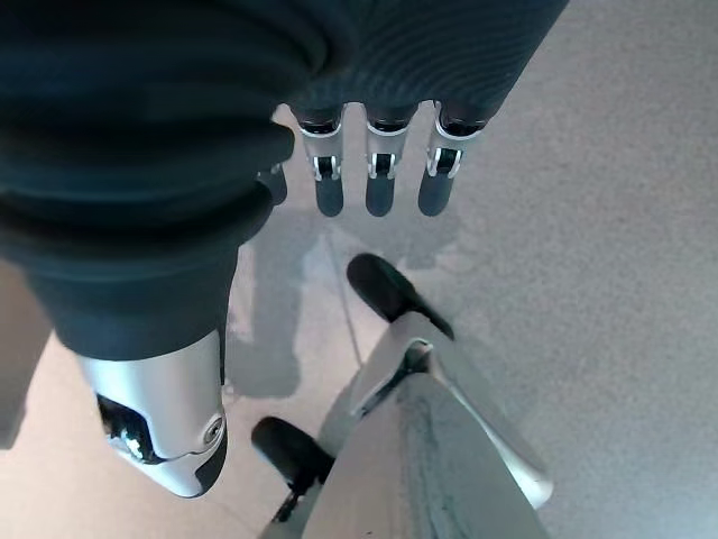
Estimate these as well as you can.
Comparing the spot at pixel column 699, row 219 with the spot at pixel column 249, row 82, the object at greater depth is the spot at pixel column 699, row 219.
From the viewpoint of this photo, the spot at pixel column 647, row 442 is 0.483 metres away.
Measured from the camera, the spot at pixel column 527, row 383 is 0.510 metres away.
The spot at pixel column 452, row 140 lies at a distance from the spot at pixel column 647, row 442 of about 0.579 metres.
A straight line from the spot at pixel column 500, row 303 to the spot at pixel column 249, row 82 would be 0.513 metres long.
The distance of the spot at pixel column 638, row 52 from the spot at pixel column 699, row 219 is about 0.224 metres.
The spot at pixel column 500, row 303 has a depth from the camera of 0.507 metres.
